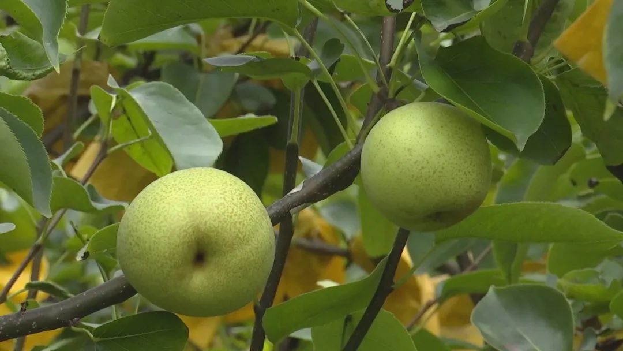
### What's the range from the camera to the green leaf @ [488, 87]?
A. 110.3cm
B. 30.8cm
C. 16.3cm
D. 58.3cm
D.

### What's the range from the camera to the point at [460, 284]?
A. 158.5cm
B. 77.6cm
B.

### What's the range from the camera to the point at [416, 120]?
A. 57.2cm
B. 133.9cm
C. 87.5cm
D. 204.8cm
A.

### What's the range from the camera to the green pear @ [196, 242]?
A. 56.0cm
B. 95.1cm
A.

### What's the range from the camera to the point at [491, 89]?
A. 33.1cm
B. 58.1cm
B.

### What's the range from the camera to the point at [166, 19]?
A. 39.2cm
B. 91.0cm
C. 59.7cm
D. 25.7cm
C.

